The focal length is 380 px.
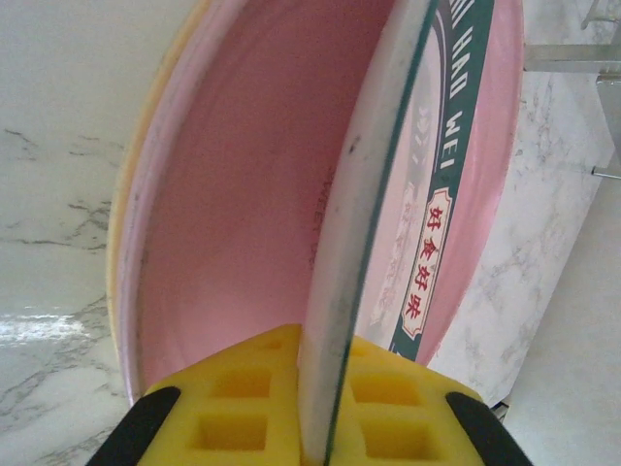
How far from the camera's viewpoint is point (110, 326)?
0.107 meters

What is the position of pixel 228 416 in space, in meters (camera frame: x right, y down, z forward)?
(-0.012, 0.029, 0.058)

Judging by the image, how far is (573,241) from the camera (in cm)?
59.2

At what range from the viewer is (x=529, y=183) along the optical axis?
335 mm

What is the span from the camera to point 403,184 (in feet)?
0.554

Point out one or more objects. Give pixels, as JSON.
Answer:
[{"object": "pink plate", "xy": [243, 175]}]

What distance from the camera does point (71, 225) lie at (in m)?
0.091

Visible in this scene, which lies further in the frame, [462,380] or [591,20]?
[462,380]

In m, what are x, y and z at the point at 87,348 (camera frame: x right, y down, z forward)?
(-0.061, 0.032, 0.104)

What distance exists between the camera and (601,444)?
598 millimetres

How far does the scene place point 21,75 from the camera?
0.076m

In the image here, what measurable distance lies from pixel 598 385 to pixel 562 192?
383 mm

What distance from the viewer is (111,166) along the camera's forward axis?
0.306ft

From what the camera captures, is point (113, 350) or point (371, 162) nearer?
point (371, 162)

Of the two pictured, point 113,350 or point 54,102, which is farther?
point 113,350

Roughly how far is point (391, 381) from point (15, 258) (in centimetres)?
8.6

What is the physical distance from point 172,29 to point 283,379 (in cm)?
8.5

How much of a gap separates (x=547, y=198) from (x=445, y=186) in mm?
277
